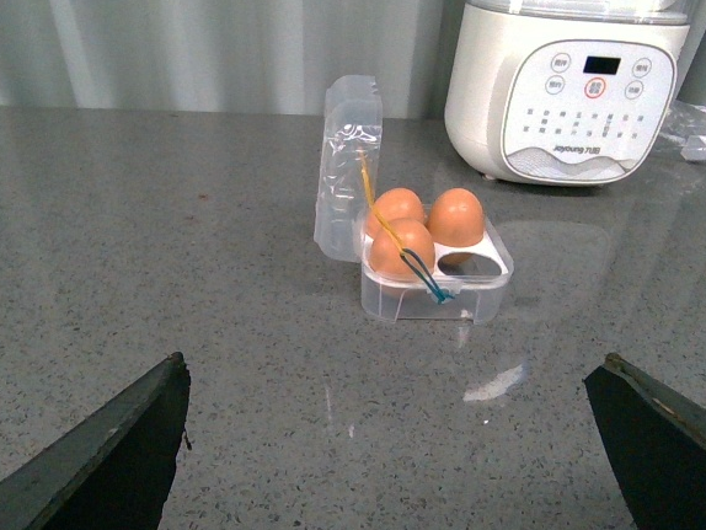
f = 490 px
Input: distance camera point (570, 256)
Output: About 0.414 m.
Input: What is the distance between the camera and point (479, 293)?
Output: About 0.312 m.
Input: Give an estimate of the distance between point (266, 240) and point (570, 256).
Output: About 0.254 m.
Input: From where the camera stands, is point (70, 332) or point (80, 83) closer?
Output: Point (70, 332).
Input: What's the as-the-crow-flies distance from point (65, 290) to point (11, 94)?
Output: About 0.531 m.
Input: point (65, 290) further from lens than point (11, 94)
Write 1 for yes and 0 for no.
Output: 0
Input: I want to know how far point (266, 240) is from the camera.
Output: About 0.404 m.
